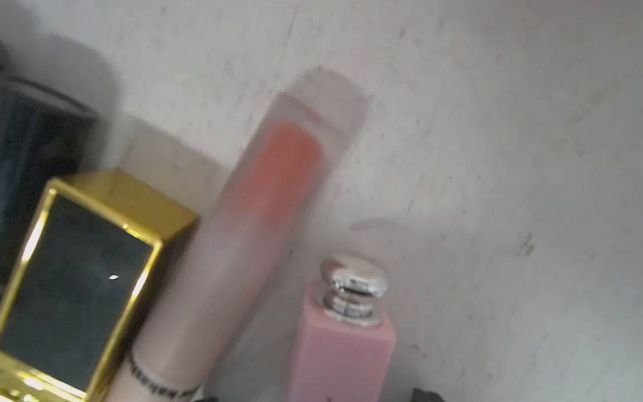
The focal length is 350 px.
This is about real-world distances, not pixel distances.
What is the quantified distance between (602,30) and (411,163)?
0.051 m

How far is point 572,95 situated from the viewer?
89mm

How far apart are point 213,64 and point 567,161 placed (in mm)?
88

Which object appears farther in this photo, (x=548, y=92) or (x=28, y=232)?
(x=548, y=92)

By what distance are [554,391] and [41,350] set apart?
129 millimetres

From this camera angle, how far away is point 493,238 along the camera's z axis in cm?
9.3

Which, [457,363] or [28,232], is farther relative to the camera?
[457,363]

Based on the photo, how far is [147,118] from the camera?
0.256 feet

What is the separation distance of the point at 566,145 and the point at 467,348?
0.178 ft

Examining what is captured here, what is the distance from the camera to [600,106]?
0.296ft

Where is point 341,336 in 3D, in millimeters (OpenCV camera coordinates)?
(4, 27, 75)

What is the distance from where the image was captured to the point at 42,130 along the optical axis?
64mm

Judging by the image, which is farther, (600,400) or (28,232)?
(600,400)

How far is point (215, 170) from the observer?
8.2cm

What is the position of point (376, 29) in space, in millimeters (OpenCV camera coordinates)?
(12, -36, 81)

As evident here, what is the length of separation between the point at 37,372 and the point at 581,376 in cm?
13.6

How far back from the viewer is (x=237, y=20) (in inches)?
3.03

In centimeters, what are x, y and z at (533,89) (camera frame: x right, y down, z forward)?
(4.9, -2.4, 8.8)

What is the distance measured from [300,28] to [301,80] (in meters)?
0.010

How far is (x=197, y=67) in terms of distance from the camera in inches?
3.05

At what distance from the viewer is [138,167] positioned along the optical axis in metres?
0.080
